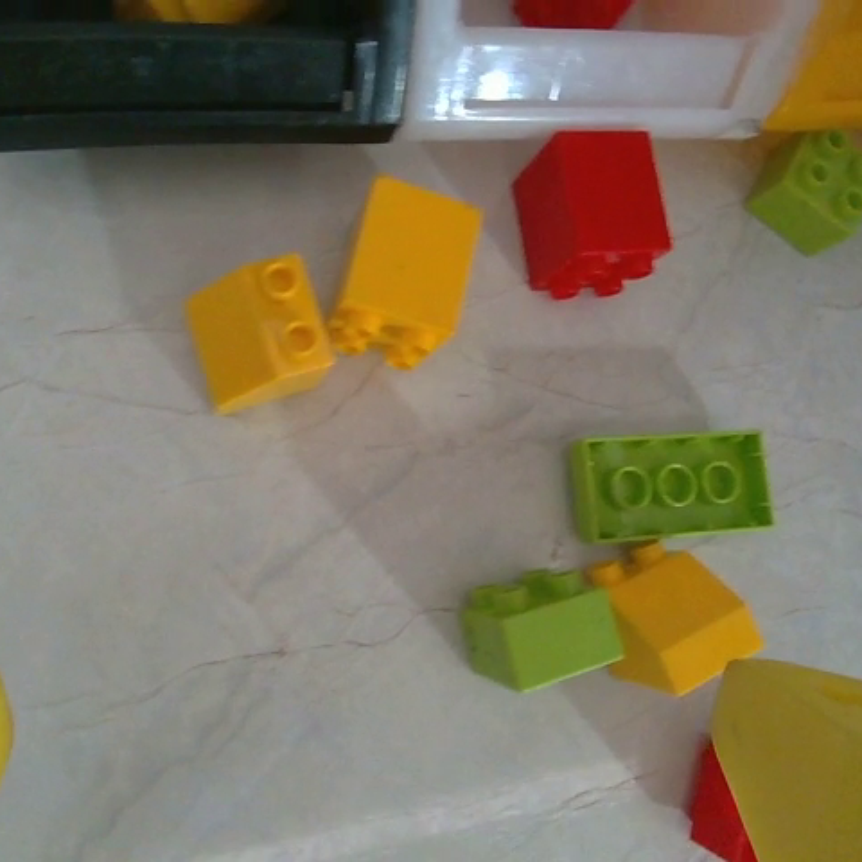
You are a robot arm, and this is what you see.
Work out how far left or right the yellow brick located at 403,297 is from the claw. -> right by 1.2 centimeters
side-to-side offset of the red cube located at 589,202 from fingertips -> right by 6.8 centimeters
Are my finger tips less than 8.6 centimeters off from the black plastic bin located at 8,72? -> no
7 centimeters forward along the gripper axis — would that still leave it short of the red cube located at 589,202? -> yes
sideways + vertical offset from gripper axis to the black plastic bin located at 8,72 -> left by 8.3 centimeters, up by 7.7 centimeters
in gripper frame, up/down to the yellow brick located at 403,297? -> up by 2.3 centimeters
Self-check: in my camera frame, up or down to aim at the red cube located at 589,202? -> up
